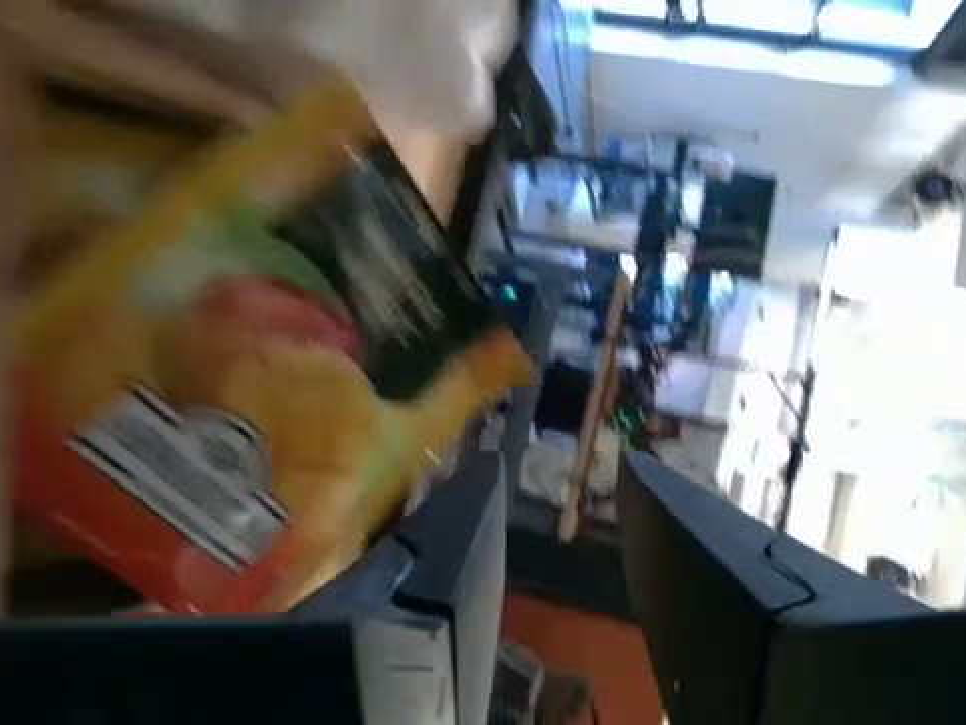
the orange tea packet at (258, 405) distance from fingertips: 0.054 m
